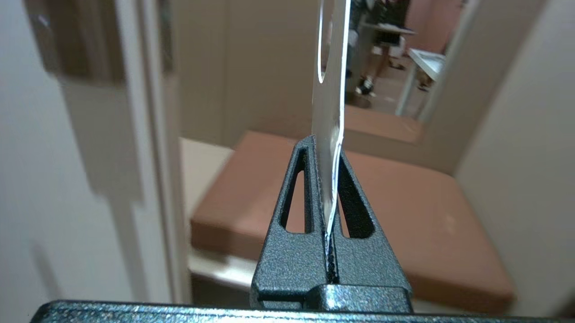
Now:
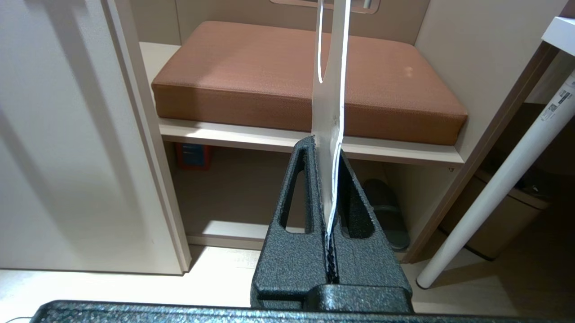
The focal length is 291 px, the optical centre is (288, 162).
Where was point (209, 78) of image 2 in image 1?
[246, 220]
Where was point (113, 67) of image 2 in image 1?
[158, 244]
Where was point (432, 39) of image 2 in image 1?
[474, 181]
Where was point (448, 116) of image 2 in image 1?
[494, 293]
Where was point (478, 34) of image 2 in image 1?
[528, 209]
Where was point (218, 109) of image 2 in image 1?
[250, 250]
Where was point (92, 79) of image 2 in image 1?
[135, 248]
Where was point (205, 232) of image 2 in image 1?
out of view
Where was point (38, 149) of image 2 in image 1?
[70, 288]
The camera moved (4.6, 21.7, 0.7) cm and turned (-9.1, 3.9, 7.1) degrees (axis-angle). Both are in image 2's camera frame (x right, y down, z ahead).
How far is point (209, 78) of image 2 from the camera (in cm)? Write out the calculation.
Match in image 1: (246, 220)
Lens distortion: small
With the camera's turn undone = (246, 220) rotated by (9.1, -3.9, -7.1) degrees = (231, 179)
Shift in y = 179 - 78 = 101 px
Pixels from centre = 179 - 162 = 17 px
Depth = (focal length · move down - pixels from centre · move ahead) / shift = (291 · 21.7 - 17 · 0.7) / 101 = (6314.7 - 11.9) / 101 = 6302.8 / 101 = 62.4 cm
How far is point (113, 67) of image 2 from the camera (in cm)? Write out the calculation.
Match in image 1: (158, 244)
Lens distortion: small
With the camera's turn undone = (158, 244) rotated by (9.1, -3.9, -7.1) degrees = (147, 214)
Shift in y = 214 - 67 = 147 px
Pixels from centre = 214 - 162 = 52 px
Depth = (focal length · move down - pixels from centre · move ahead) / shift = (291 · 21.7 - 52 · 0.7) / 147 = (6314.7 - 36.4) / 147 = 6278.3 / 147 = 42.7 cm
